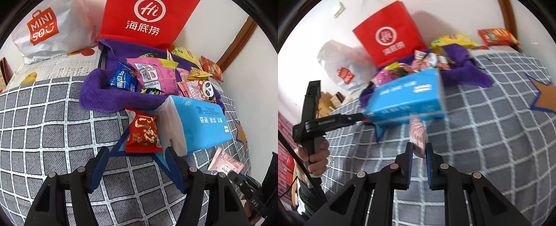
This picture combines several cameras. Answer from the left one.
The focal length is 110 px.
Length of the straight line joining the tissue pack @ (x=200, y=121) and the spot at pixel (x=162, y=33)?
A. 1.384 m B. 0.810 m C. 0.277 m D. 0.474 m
C
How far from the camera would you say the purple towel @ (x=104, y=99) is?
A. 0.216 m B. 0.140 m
B
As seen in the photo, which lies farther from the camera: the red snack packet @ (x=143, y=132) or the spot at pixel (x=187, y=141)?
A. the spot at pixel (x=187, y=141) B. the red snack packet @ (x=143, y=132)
B
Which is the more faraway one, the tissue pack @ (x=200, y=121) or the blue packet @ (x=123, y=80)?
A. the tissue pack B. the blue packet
B
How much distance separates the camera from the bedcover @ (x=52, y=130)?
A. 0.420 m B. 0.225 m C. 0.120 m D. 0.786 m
C
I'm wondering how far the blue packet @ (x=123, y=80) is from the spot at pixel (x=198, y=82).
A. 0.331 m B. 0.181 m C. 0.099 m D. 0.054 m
B
